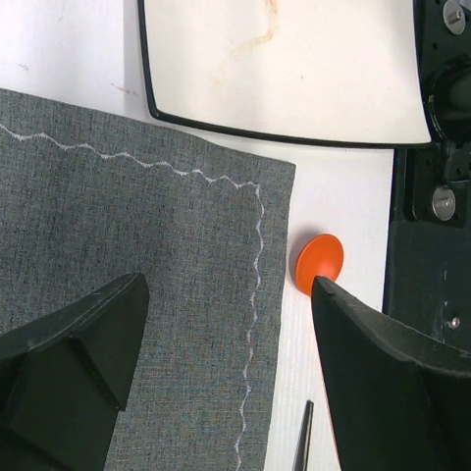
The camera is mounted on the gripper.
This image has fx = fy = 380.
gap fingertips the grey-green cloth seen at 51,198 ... 0.112 m
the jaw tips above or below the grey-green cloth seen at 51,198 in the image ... below
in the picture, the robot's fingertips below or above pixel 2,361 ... above
